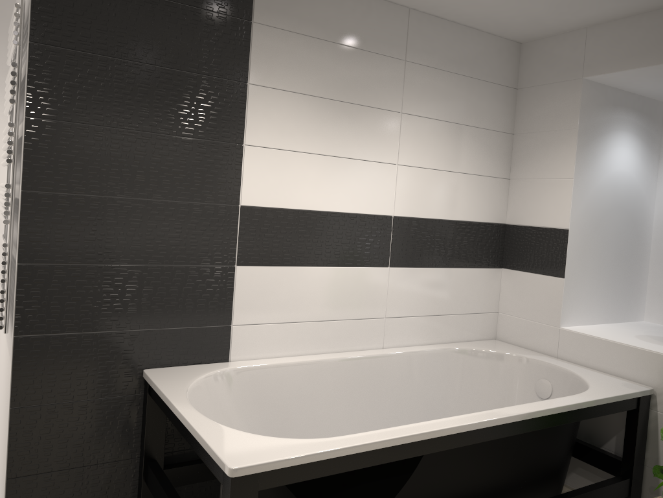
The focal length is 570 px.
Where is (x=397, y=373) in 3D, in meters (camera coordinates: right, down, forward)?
(0.35, 0.77, 3.09)

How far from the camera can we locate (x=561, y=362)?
3149 mm

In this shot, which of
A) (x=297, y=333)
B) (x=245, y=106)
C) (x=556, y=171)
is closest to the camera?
(x=245, y=106)

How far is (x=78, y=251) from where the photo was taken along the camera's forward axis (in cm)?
230

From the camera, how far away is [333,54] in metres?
2.86

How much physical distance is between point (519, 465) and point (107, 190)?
81.8 inches

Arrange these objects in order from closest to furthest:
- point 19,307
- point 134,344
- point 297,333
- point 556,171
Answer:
point 19,307
point 134,344
point 297,333
point 556,171

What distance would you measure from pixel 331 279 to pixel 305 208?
0.40 m

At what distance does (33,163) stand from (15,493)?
4.23ft

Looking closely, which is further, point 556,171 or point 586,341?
point 556,171

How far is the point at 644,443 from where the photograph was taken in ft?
9.10

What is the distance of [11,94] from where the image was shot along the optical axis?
7.20 ft

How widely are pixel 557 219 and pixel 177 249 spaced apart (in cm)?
212

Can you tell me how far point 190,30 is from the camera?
247 cm

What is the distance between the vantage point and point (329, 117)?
2.87 m

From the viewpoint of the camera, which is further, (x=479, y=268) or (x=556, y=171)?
(x=479, y=268)

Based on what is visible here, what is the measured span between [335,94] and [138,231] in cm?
117

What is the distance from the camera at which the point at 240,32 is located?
2.59m

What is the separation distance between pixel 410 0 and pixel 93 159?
1.77 metres

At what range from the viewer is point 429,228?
327cm

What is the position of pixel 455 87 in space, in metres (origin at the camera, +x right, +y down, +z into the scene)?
(0.71, -0.82, 3.30)

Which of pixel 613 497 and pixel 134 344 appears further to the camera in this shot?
pixel 613 497

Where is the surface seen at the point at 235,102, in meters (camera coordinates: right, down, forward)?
(-0.44, -0.58, 2.61)
